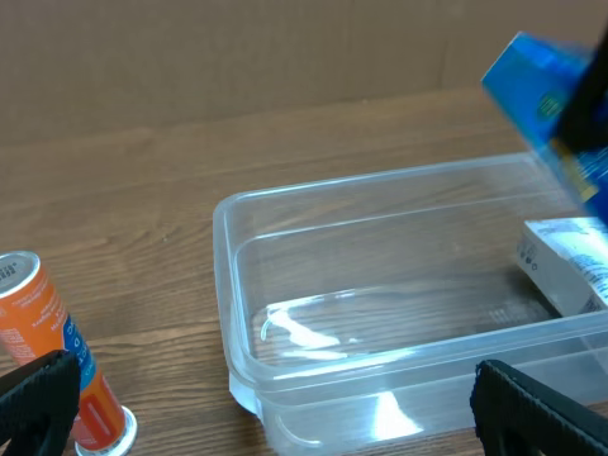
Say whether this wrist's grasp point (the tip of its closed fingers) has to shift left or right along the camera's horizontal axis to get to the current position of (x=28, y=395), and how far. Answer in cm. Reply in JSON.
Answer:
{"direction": "left", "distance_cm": 4.4}

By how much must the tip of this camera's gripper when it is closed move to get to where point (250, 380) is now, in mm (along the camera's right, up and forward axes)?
(-14, -26, 65)

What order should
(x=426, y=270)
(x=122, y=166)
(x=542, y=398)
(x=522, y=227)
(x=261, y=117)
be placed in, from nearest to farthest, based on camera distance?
(x=542, y=398), (x=522, y=227), (x=426, y=270), (x=122, y=166), (x=261, y=117)

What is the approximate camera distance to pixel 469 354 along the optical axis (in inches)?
6.99

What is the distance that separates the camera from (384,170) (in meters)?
0.47

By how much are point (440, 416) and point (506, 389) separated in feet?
0.54

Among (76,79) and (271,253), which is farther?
(76,79)

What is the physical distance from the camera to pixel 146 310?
1.014 feet

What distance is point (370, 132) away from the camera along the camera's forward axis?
53.9cm

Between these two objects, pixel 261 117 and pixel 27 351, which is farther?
pixel 261 117

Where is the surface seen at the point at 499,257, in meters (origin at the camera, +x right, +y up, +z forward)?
(0.158, -0.024, 0.343)

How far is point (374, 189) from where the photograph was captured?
10.54 inches

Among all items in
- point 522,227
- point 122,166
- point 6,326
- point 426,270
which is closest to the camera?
point 6,326

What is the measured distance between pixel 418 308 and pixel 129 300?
22.2cm

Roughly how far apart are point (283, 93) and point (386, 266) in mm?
364

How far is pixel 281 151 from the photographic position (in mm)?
506

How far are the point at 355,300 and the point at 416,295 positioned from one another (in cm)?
4.6

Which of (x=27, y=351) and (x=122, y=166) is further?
(x=122, y=166)

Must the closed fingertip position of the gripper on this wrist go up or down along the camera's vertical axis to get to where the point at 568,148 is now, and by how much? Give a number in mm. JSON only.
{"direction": "up", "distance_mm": 69}

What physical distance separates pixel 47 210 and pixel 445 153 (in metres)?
0.45

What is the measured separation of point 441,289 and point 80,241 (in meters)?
0.32

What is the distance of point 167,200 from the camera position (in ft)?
1.40

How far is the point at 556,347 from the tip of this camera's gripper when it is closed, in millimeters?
157

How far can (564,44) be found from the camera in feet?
2.12

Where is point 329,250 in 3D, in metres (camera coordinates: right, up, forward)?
(0.018, -0.016, 0.291)

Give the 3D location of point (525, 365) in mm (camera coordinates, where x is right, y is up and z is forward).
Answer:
(104, -65, 200)

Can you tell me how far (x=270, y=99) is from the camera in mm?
593
